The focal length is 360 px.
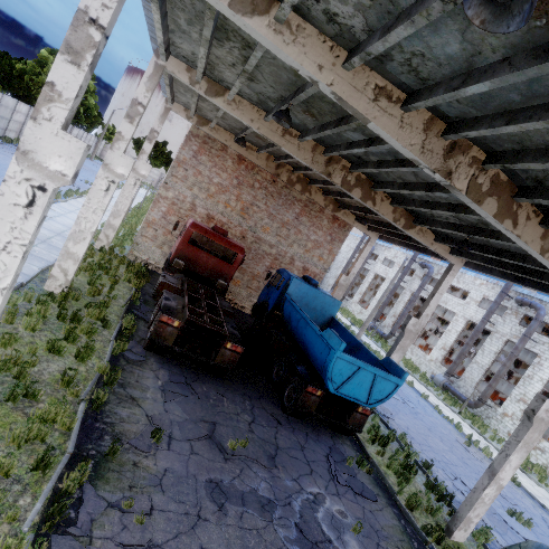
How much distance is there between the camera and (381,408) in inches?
705

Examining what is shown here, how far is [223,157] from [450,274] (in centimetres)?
1241

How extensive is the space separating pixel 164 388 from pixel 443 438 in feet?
52.8

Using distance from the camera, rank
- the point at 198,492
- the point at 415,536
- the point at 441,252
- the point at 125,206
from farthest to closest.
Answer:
the point at 125,206 > the point at 441,252 > the point at 415,536 > the point at 198,492

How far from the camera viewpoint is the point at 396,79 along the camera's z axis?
612 centimetres

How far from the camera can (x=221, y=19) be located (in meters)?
7.02

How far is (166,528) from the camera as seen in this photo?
5.81m

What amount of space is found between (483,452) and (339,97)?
22.0m

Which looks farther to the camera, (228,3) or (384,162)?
(384,162)

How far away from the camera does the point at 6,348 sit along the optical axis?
779 cm

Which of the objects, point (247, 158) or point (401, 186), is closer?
point (401, 186)

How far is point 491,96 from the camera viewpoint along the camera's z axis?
532cm

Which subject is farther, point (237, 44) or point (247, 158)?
point (247, 158)

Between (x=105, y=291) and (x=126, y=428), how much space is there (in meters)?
7.39

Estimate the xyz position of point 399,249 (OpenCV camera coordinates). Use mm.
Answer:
(16991, -3230, 48486)

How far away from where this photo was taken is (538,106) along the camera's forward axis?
4959 millimetres

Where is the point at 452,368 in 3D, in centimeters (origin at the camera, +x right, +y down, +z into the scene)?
(1621, 862, 3216)

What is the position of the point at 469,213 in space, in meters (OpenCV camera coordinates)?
(5.26, -1.64, 9.68)

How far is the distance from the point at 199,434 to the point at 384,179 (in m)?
9.72

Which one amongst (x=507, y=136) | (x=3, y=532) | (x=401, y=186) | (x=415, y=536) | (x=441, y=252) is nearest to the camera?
(x=3, y=532)

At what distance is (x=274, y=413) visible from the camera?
454 inches

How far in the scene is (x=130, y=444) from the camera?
7.01 meters

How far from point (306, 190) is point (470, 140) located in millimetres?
13056
